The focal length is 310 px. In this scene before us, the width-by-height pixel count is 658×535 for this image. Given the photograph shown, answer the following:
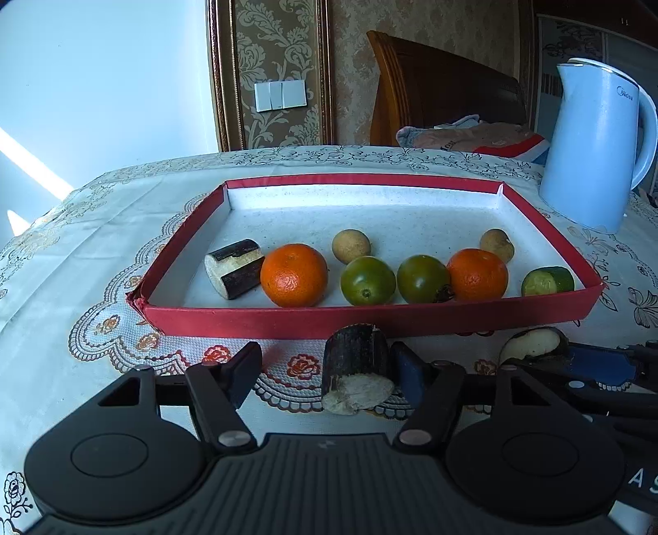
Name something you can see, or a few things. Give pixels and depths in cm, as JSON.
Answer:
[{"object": "red tray", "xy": [369, 319], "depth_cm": 15.8}, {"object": "wooden chair", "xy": [444, 90], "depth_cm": 119.2}]

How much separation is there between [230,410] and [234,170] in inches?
17.46

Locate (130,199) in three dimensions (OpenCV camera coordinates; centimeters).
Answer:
(-30.2, -11.5, 40.0)

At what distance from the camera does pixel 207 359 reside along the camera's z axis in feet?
0.557

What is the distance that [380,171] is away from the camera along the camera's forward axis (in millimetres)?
420

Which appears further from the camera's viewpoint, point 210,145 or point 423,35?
point 423,35

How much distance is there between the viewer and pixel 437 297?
17.8 cm

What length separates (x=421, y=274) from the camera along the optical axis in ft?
0.598

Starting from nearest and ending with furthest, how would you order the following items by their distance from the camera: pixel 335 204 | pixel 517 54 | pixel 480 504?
pixel 480 504 < pixel 335 204 < pixel 517 54

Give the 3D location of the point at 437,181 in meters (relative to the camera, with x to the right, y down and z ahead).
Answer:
(0.121, -0.100, 0.307)

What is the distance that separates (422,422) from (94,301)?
266 millimetres

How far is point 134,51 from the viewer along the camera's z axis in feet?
1.767

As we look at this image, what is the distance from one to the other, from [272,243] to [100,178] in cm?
60.0

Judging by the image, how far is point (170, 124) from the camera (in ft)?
2.337

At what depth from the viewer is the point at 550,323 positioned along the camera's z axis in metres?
0.173

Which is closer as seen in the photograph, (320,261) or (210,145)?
(320,261)

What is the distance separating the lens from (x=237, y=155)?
0.544m

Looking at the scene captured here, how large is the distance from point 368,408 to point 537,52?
3667 mm
